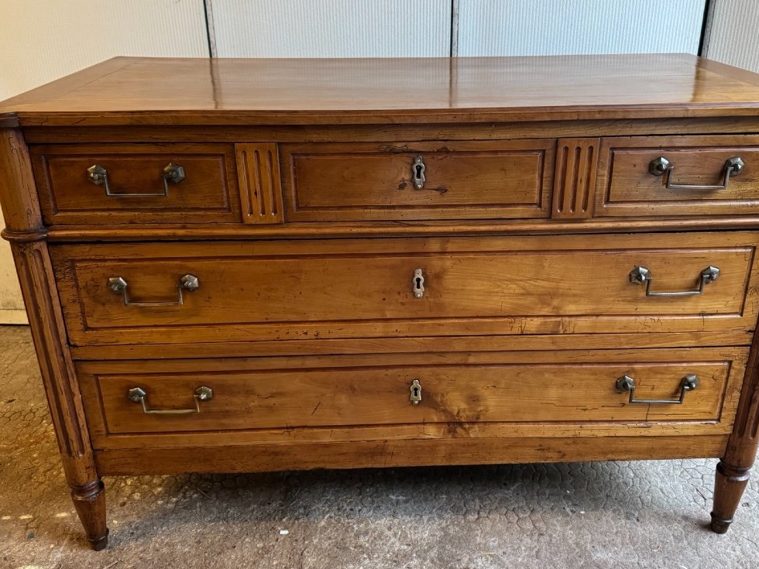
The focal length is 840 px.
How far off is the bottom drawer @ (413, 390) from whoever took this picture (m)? 1.452 metres
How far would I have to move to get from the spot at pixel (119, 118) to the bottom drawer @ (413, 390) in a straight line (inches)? 25.5 inches
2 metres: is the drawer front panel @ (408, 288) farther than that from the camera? No
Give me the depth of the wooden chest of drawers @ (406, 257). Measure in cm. 136.7 centimetres
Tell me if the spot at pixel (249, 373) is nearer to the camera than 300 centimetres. Yes
